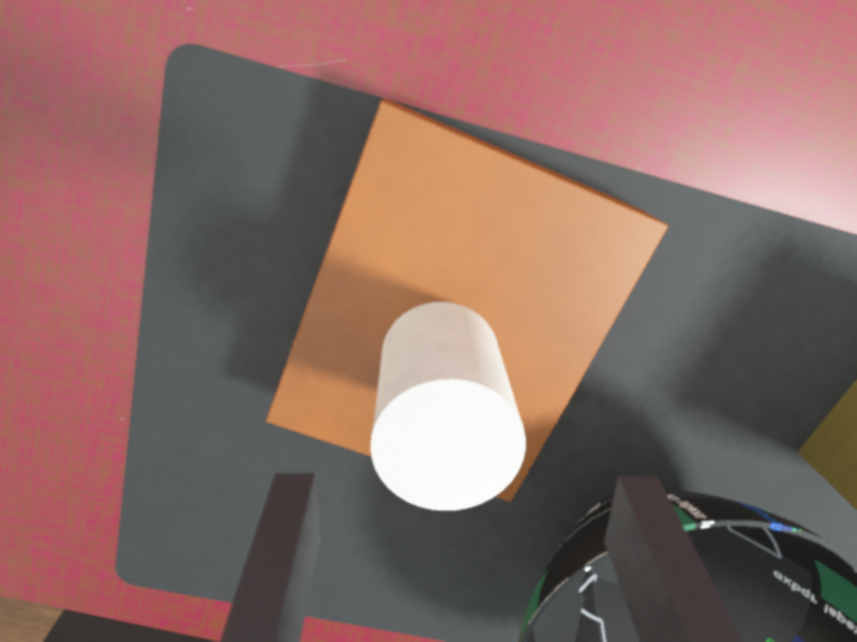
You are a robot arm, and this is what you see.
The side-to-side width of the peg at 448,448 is 0.044 metres.
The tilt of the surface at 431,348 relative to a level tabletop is 90°.
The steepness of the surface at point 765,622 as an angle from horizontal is 58°.
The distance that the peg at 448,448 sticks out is 0.060 metres.
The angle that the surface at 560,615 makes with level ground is 56°.
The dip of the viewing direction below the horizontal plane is 68°.
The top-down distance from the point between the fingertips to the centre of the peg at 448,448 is 0.018 metres.
